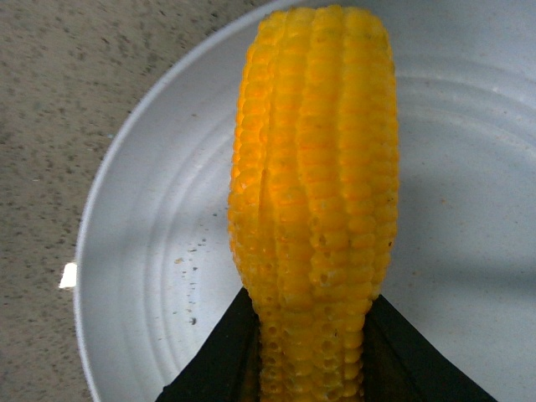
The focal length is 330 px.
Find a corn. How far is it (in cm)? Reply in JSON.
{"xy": [313, 196], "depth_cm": 7.1}
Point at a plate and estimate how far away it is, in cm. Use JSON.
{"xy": [159, 282], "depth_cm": 13.6}
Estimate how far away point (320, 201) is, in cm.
7.0
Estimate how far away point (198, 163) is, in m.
0.12
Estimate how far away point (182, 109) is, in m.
0.11
